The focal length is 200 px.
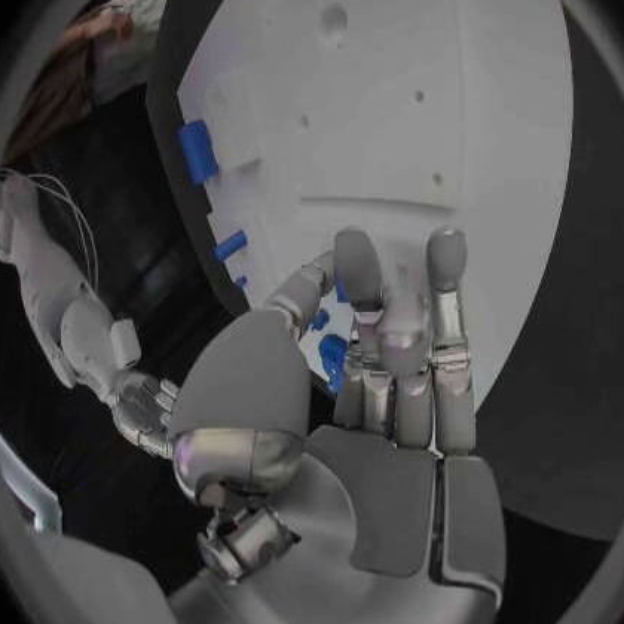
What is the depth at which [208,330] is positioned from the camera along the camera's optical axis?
1.29 metres

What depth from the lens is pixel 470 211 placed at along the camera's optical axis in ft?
0.24

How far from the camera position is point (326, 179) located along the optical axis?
115 mm

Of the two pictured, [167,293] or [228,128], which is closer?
[228,128]

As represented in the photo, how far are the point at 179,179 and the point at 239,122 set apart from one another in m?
0.35

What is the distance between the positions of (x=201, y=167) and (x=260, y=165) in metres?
0.09

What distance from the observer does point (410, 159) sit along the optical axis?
7.7 centimetres

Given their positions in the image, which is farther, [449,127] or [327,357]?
[327,357]

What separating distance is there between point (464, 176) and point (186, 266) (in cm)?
141.1

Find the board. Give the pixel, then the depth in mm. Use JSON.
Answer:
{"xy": [415, 104], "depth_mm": 62}

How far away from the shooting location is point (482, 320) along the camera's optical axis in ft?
0.31

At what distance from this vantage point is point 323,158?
10.8 centimetres

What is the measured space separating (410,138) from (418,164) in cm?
1.0

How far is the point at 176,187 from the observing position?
40.6cm

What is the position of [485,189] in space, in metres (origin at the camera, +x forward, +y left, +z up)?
(0.064, -0.079, 0.046)

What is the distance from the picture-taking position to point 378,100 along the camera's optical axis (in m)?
0.07

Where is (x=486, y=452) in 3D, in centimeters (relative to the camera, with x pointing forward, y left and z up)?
(14.1, -18.2, -12.1)

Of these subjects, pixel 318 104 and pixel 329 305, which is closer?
pixel 318 104
